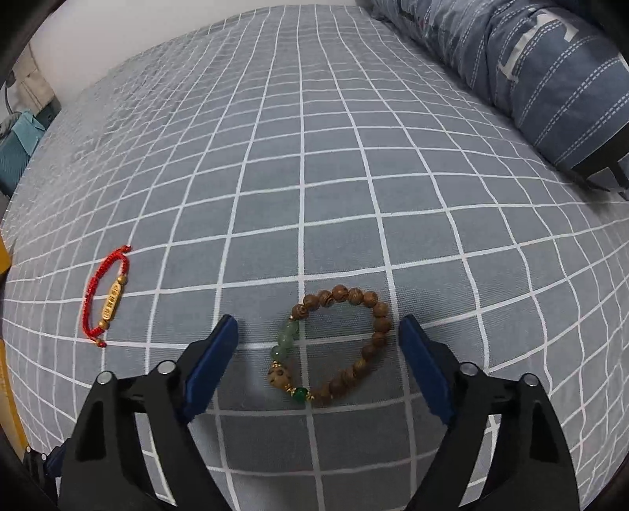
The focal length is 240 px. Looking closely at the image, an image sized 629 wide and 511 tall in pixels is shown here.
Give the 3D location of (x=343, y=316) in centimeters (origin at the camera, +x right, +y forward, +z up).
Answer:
(1.1, 12.3, -3.1)

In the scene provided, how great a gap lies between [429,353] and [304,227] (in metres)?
0.105

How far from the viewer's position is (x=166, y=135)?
241mm

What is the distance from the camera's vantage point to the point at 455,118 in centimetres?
22.6

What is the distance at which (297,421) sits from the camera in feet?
0.327

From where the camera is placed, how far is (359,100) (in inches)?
9.46

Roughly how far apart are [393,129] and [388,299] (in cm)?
17.0

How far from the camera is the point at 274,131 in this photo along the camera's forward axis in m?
0.212

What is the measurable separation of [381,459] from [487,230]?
0.514 feet

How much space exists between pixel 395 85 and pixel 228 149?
248 mm

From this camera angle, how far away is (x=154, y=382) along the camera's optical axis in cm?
5.6

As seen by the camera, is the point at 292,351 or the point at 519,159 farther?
the point at 519,159

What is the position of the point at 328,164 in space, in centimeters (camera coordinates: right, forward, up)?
(0.5, 18.2, 7.3)

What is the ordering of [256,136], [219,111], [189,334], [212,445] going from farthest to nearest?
1. [219,111]
2. [256,136]
3. [189,334]
4. [212,445]

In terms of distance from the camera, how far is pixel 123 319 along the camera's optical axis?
124 millimetres

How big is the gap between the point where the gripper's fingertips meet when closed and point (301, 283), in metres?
0.025

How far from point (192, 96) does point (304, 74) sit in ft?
0.620

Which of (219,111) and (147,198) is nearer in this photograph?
(147,198)

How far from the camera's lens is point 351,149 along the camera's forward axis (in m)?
0.190

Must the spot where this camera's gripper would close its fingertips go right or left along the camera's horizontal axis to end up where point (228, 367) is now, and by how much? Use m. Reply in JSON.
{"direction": "left", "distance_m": 0.051}

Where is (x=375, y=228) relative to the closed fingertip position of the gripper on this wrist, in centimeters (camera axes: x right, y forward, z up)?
(3.2, 1.9, 5.4)

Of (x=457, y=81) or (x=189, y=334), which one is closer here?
(x=189, y=334)

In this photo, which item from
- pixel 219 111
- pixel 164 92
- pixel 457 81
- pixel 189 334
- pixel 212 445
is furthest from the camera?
pixel 164 92

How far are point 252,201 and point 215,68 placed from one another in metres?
0.428

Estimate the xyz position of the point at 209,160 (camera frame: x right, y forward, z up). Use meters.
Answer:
(-0.106, 0.198, 0.090)

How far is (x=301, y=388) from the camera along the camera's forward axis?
0.106 meters

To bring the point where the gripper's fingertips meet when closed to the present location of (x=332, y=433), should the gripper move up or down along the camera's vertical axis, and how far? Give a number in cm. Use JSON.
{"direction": "down", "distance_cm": 5.1}
